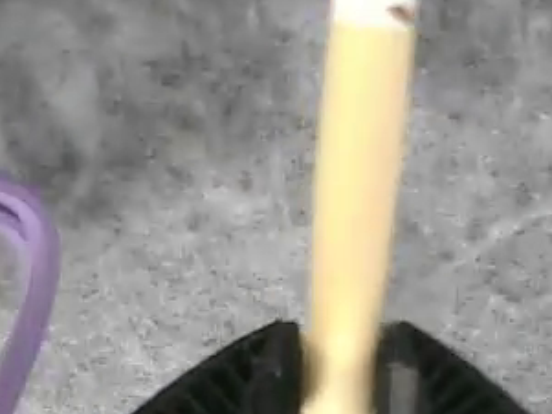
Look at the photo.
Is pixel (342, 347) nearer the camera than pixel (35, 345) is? Yes
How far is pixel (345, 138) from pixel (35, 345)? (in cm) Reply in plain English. Around 12.1 cm.
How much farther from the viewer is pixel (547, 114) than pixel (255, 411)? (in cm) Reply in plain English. Around 4.1 cm, I think.
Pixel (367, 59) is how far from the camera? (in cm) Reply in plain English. That's 10.3 cm.
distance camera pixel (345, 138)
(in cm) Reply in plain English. Close to 10.6 cm.
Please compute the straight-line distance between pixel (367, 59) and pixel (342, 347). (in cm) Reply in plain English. Straight line: 4.1 cm.
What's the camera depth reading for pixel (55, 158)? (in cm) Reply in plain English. 16.9 cm from the camera.
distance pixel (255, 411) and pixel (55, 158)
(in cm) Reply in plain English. Straight line: 7.9 cm.
